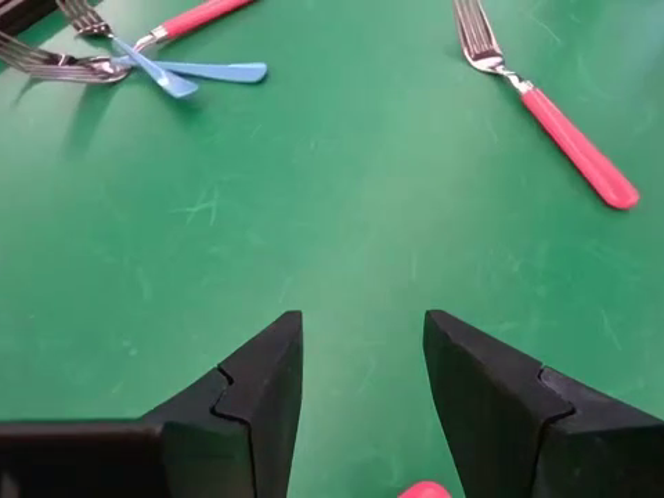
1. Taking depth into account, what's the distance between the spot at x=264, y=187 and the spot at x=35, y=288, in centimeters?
Approx. 13.4 cm
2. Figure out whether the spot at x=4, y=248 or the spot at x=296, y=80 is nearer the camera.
The spot at x=4, y=248
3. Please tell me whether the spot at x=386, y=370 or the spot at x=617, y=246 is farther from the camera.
The spot at x=617, y=246
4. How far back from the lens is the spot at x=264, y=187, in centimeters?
Approx. 26.6 cm
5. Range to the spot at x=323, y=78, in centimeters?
Approx. 32.0 cm
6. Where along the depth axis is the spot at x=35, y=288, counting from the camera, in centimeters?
Approx. 22.9 cm
